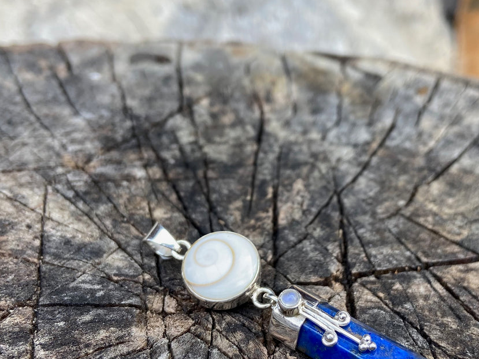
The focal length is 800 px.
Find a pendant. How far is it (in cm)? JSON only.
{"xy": [330, 336], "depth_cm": 13.4}
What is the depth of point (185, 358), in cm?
13.6
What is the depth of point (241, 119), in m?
0.180
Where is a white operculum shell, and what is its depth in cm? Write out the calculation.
Pixel: (221, 266)
Endpoints: (183, 279), (258, 254)
Span in the image = √((258 - 183)² + (279 - 254)²) = 79 px
Physical span ≈ 1.4 cm
Depth = focal length × physical span / span in the image = 800 × 1.4 / 79 = 14.2 cm
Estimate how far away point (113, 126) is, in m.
0.175
